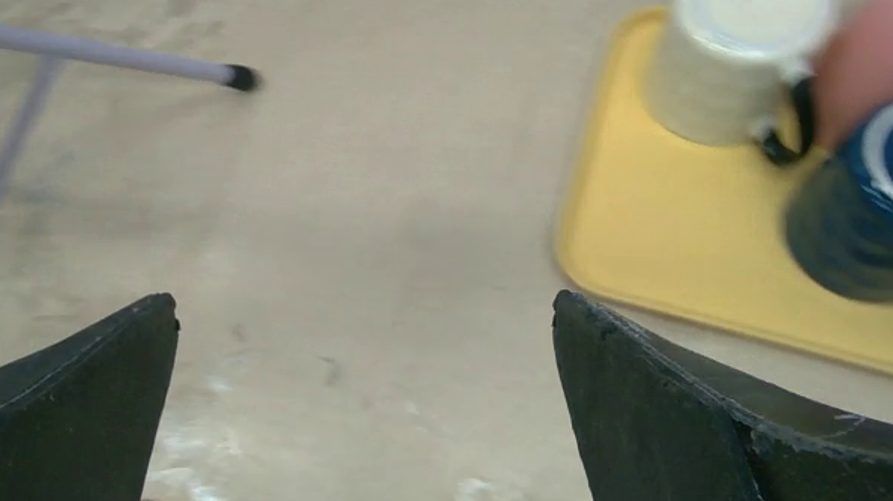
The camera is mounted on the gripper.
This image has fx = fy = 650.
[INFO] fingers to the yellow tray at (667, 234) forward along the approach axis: 191 mm
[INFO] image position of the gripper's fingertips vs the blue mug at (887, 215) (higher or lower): Lower
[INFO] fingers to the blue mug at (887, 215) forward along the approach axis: 131 mm
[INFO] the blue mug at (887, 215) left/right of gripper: Right
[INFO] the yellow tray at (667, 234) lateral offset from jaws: Right 188 mm
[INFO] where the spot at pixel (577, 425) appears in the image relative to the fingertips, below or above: Below
